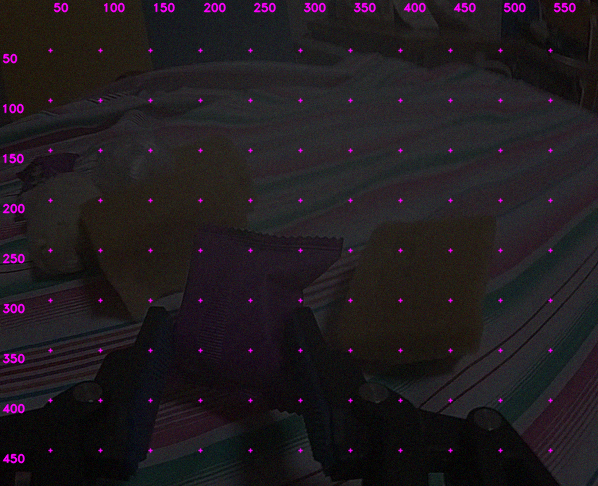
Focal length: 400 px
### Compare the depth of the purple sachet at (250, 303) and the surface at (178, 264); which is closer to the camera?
the purple sachet at (250, 303)

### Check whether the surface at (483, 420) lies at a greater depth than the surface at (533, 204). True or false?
false

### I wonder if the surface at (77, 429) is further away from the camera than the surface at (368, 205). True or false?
false

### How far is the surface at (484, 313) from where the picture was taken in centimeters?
around 17.7 cm

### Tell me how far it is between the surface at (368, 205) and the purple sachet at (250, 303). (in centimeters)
around 15.8 cm

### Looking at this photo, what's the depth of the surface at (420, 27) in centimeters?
around 105.5 cm

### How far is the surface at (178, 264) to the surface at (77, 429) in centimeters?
around 12.2 cm

